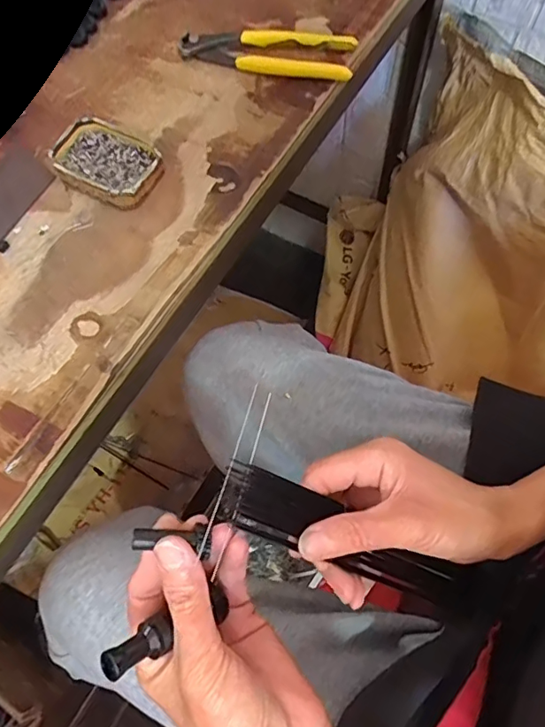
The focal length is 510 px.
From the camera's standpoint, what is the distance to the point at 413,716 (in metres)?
0.351

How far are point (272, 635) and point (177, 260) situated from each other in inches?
10.75

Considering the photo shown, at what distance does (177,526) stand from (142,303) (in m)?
0.191

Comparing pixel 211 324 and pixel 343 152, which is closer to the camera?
pixel 343 152

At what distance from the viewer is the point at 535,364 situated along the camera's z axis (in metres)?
0.865

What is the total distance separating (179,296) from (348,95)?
10.51 inches

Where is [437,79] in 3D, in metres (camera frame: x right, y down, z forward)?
(0.222, -0.383, 0.688)

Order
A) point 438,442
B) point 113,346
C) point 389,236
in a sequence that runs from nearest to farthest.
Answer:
point 113,346
point 438,442
point 389,236

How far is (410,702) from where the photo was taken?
35.3cm

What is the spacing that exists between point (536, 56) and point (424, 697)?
69.0cm

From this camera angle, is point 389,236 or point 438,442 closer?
point 438,442

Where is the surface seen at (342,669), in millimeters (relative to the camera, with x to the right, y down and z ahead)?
(54, 234, 391)

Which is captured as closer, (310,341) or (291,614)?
(291,614)

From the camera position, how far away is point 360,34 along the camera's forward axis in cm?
49.1

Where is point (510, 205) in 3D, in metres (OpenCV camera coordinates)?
(0.306, -0.203, 0.658)

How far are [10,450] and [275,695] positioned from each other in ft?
0.762

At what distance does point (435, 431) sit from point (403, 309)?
465mm

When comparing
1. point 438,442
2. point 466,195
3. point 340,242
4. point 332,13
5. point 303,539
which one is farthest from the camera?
point 340,242

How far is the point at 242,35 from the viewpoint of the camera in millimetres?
478

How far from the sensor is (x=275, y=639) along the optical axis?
0.922 ft

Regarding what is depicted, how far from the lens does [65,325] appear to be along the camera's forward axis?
1.274 ft

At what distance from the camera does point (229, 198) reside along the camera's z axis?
0.425 meters

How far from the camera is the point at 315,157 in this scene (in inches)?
38.29
